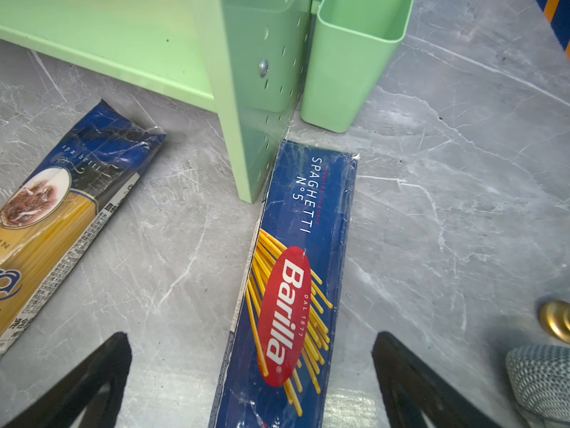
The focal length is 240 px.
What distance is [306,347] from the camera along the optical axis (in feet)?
0.532

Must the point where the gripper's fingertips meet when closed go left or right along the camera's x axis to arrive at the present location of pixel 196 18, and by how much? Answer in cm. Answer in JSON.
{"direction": "left", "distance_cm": 1.8}

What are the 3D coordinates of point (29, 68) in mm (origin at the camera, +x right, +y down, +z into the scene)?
(-338, -180, 270)

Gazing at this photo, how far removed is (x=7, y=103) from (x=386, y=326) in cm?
47.5

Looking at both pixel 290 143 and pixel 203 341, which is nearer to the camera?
pixel 203 341

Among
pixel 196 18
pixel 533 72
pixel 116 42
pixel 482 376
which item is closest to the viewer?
pixel 196 18

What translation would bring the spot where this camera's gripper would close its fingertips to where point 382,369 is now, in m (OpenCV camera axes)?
(0.049, 0.007, 0.002)

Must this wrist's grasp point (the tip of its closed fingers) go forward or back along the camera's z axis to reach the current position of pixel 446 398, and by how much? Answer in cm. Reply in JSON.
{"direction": "back", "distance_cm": 2.4}

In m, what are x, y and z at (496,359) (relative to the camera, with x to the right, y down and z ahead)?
(0.159, 0.103, 0.208)

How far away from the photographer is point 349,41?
0.566 ft

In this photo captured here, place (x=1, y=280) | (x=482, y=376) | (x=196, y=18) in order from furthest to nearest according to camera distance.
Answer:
(x=482, y=376), (x=1, y=280), (x=196, y=18)

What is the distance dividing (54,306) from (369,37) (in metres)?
0.319

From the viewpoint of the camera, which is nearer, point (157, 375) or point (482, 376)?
point (157, 375)

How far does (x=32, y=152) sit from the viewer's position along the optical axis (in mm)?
232

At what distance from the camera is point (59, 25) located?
0.126m

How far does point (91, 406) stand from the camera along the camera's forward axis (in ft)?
0.228

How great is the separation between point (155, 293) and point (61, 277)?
0.276 ft

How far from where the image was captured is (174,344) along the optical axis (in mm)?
188

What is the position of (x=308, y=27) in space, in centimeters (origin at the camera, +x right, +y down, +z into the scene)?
(1.8, -14.7, 20.1)

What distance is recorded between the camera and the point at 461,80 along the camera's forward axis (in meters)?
0.306

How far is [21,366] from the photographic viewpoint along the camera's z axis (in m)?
0.172

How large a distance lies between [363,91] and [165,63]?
0.510ft

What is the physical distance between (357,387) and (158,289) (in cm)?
17.5

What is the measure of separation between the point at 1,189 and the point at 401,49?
0.488 metres

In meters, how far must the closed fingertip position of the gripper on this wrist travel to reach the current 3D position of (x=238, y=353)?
0.077

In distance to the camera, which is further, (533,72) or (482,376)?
(533,72)

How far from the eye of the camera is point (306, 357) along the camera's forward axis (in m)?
0.160
